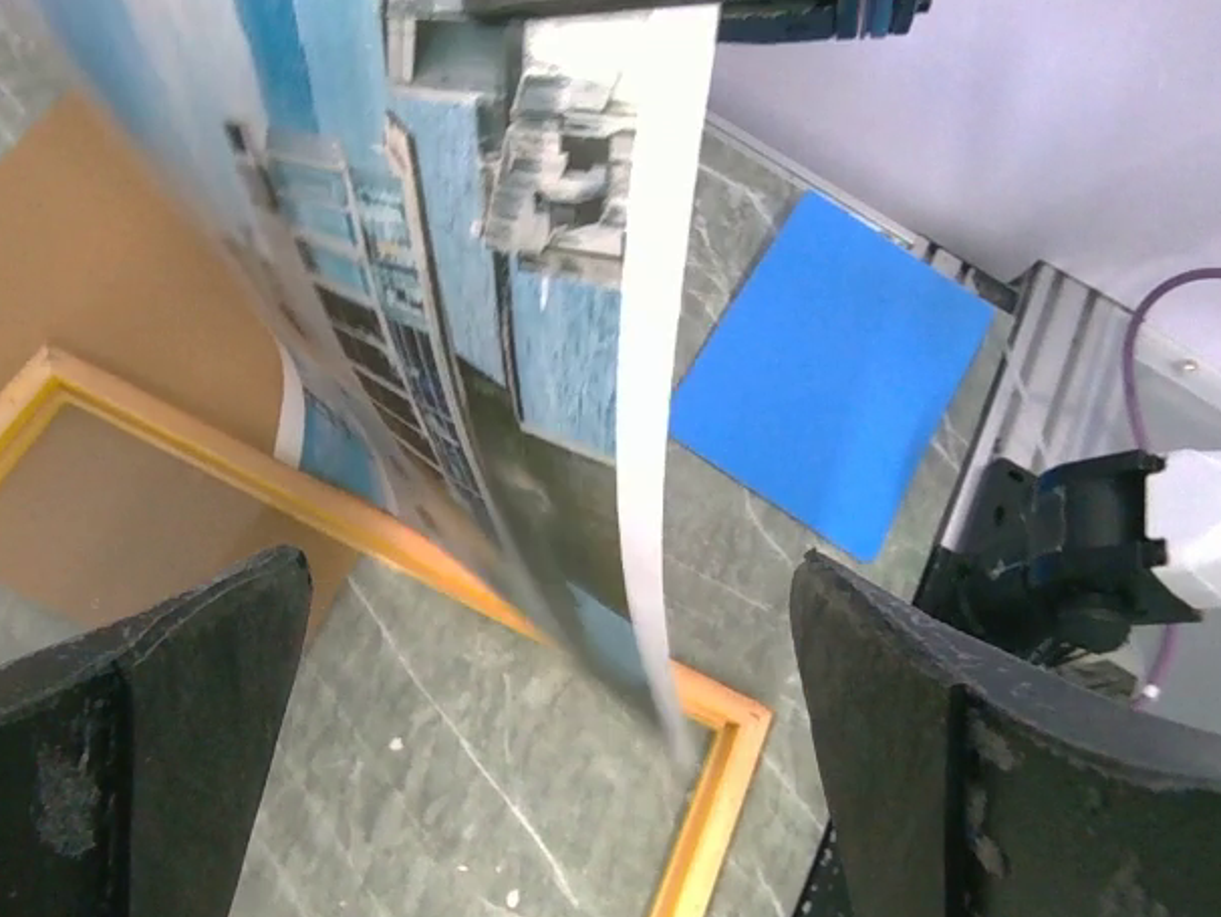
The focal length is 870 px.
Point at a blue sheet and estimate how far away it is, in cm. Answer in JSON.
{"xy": [817, 389], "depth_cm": 57.6}
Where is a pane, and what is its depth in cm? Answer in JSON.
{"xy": [109, 527], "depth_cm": 45.2}
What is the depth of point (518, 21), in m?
0.190
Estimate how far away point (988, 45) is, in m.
0.566
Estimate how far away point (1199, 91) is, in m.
0.527
